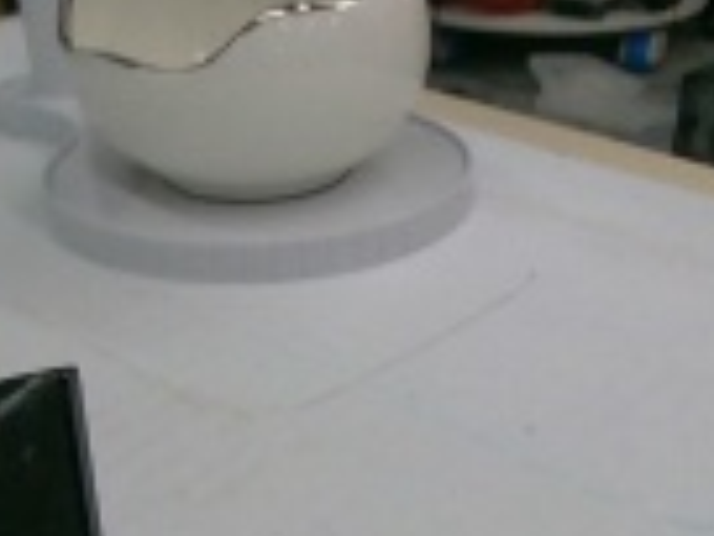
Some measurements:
<question>How far is the bowl at column 249, row 34 from me, looking through this camera? Answer in millimetres. Just the number.</question>
<answer>381</answer>
<question>Estimate depth: the spot at column 627, row 344. Answer in millimetres. Just the number.</question>
<answer>354</answer>
<question>When you look at this picture and think about how far things are from the camera, which would you say is nearer, the spot at column 338, row 296 or the spot at column 28, row 417?</question>
<answer>spot at column 28, row 417</answer>
<question>Of the spot at column 364, row 212 and the spot at column 301, row 375, which sits deeper in the scene?</question>
<answer>spot at column 364, row 212</answer>
<question>The spot at column 485, row 375 and the bowl at column 249, row 34: distance? Answer in millimetres. Just the number.</question>
<answer>135</answer>
<question>How far is the spot at column 527, row 296 from where the picture was taken? Answer in millimetres. Just the number.</question>
<answer>384</answer>
<question>need distance the spot at column 527, row 296 to the spot at column 364, row 212
Answer in millimetres. Just the number.</question>
<answer>72</answer>
